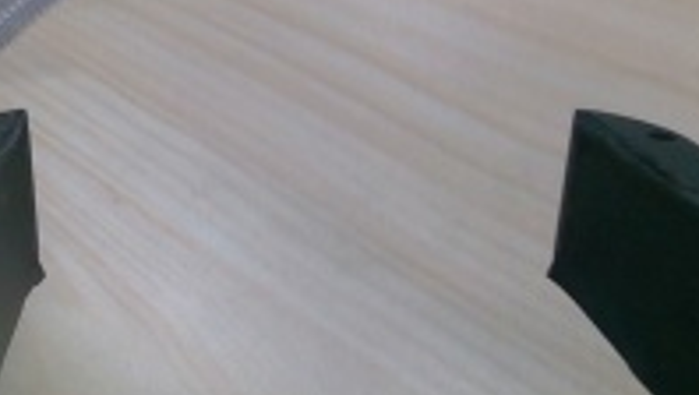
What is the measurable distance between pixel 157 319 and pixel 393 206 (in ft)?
0.226

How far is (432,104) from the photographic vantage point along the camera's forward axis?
22.9cm

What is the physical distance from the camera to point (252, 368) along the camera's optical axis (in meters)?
0.189

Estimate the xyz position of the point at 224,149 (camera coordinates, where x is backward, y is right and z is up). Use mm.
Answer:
(-224, -37, 14)

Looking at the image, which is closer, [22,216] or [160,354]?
[22,216]

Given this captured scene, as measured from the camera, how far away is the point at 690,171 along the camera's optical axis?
0.082 m

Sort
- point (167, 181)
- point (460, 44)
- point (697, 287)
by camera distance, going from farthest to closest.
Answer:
point (460, 44) > point (167, 181) > point (697, 287)

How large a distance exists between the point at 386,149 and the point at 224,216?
5.0cm

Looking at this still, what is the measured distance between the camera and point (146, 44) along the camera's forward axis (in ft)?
0.821

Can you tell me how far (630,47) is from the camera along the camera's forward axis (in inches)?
9.29

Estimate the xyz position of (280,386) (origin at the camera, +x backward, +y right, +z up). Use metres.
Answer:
(-0.186, -0.017, -0.044)

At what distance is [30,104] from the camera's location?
23.9 centimetres

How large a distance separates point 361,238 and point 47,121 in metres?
0.109

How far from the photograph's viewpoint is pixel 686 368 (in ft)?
0.275

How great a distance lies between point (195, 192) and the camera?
217 mm

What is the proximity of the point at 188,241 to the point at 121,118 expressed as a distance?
52 millimetres

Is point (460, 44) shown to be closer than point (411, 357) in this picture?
No

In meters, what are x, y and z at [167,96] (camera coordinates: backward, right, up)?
(-0.237, -0.058, 0.032)

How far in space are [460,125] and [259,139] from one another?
0.058 metres

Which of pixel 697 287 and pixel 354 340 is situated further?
pixel 354 340

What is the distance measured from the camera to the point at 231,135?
22.7 centimetres

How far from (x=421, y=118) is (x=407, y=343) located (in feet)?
0.223

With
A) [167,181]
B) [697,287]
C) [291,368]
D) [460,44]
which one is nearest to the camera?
[697,287]
